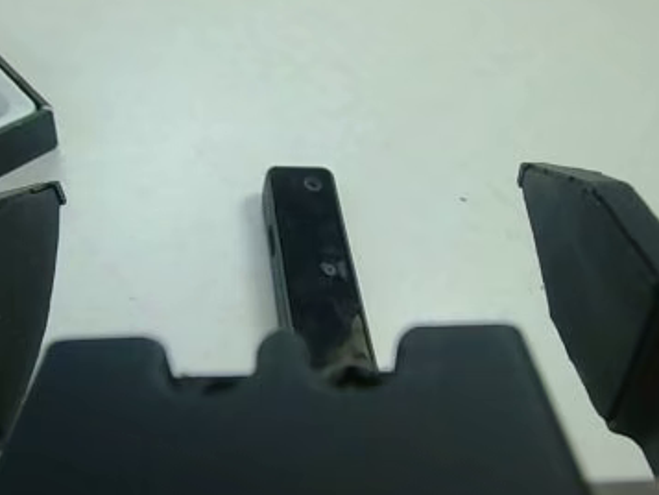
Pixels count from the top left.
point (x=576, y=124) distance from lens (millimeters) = 306
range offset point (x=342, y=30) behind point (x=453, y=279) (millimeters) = 67
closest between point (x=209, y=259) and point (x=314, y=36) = point (x=209, y=259)
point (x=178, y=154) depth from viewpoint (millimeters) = 219
